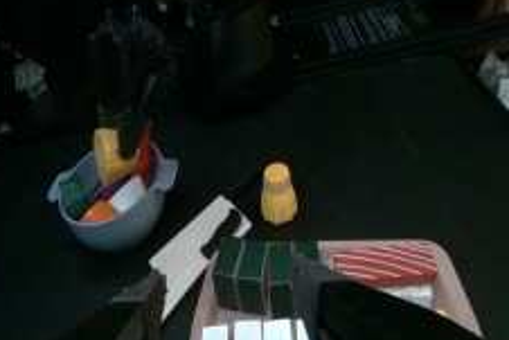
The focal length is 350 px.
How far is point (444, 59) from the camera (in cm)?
49.9
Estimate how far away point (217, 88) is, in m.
0.534
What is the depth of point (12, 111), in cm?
71.5
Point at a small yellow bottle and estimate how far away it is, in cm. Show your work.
Location: (278, 192)
Endpoints: (262, 193), (296, 193)
Span in pixels = 296 - 262 = 34 px
True span: about 3.6 cm
Depth = focal length * true span / span in pixels = 350 * 3.6 / 34 = 37.1 cm
